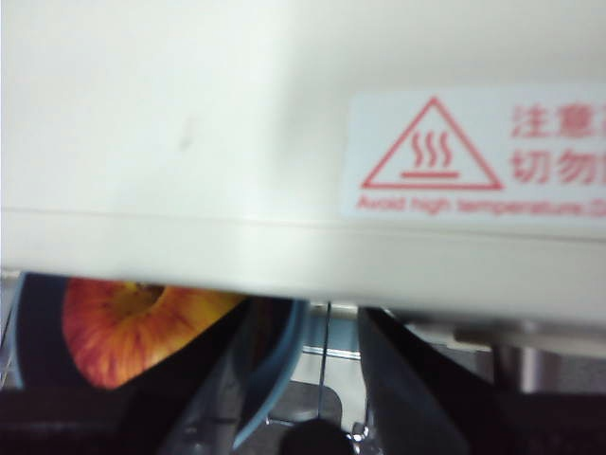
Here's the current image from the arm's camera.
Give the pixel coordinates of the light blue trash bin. No light blue trash bin in view
Quick check: how far is the surface at (x=511, y=272) from the apple at (x=124, y=327) (centimeters)? Around 13.0 centimetres
What's the camera's distance to the surface at (x=471, y=355) (centimeters)? Around 24.5 centimetres
